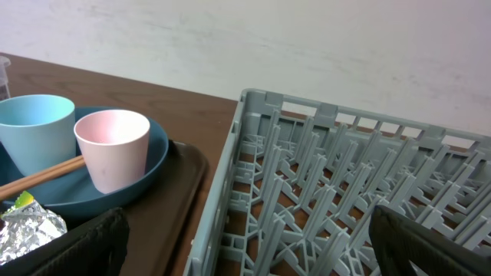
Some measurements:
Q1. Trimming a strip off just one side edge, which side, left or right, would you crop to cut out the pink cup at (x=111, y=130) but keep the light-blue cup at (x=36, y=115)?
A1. Right.

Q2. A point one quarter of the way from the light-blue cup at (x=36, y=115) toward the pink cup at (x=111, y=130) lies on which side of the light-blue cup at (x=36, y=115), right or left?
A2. Right.

